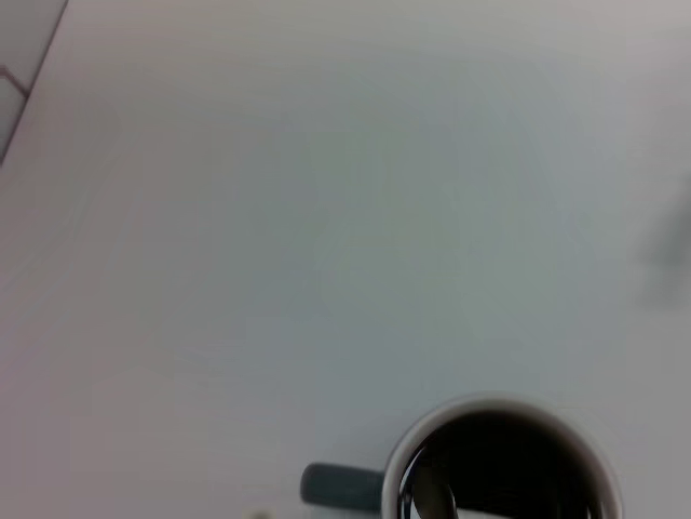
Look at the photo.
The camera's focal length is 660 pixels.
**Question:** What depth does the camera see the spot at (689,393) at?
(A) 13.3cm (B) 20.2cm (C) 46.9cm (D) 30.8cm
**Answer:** D

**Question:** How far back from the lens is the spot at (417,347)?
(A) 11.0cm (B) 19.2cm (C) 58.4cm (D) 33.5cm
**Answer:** D

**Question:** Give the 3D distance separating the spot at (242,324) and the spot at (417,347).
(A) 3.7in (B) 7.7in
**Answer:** A

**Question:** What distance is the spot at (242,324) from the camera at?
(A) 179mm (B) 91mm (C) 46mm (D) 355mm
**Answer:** D

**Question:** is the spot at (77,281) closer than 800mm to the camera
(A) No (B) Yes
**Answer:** B

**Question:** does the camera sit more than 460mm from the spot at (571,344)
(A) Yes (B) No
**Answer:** B

